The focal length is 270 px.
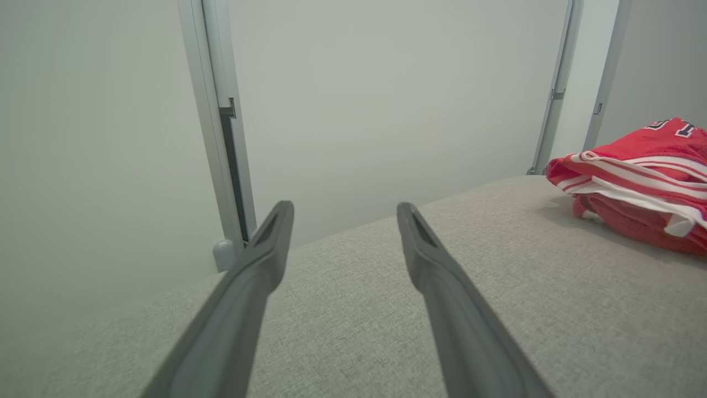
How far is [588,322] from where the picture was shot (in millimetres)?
176

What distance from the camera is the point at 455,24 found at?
2.126 ft

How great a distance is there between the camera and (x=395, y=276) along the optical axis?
0.234m

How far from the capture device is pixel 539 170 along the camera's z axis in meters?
1.026

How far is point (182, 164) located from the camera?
1.499 feet

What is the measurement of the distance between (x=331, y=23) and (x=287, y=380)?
0.550 m

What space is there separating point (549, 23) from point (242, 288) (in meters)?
1.139

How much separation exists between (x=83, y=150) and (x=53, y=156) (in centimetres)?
3.7

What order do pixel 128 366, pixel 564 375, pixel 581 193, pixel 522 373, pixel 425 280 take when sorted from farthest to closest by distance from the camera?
pixel 581 193, pixel 128 366, pixel 564 375, pixel 425 280, pixel 522 373

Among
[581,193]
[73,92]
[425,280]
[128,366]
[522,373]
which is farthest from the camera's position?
[73,92]

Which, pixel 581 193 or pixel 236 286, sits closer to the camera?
pixel 236 286

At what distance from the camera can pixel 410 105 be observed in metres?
0.659

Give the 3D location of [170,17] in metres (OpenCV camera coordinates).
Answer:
(-0.268, -0.253, 0.386)

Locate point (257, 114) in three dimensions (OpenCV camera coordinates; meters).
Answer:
(-0.174, -0.137, 0.493)

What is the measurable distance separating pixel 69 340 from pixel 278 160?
1.302 ft

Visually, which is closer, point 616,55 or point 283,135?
point 283,135

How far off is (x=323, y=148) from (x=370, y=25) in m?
0.266

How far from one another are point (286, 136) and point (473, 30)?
1.817ft

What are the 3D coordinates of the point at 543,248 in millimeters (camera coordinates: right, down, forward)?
(185, 57, 257)

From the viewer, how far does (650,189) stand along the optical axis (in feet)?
0.800

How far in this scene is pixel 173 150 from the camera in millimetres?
443

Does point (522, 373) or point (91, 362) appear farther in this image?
point (91, 362)

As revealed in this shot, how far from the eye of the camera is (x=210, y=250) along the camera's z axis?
0.525 m
